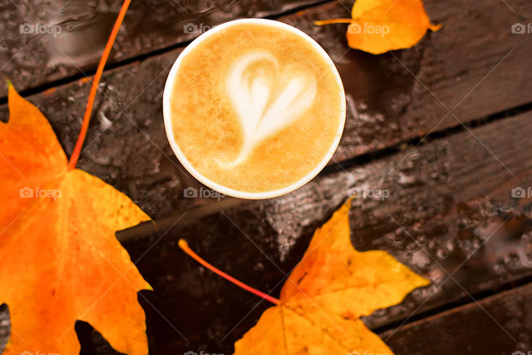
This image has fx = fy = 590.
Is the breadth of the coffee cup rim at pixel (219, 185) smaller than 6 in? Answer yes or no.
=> yes
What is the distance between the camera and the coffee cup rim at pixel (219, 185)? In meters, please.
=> roughly 0.278 m
